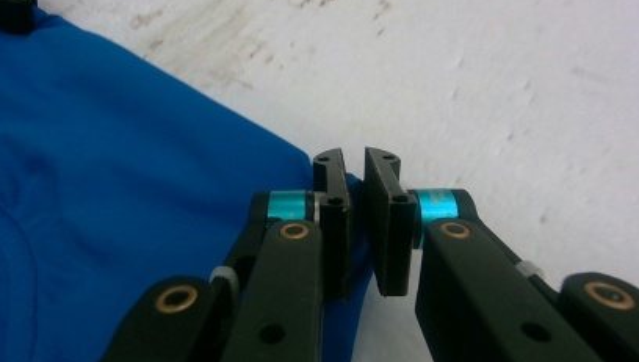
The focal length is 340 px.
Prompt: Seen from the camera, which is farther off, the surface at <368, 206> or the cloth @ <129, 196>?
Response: The cloth @ <129, 196> lies farther out.

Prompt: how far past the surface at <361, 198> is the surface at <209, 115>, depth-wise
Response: Looks like 4.1 cm.

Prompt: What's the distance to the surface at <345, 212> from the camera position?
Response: Roughly 8.1 cm from the viewpoint.

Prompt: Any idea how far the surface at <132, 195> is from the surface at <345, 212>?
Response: I get 9.4 cm.

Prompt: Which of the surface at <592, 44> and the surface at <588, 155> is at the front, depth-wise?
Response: The surface at <588, 155> is closer to the camera.

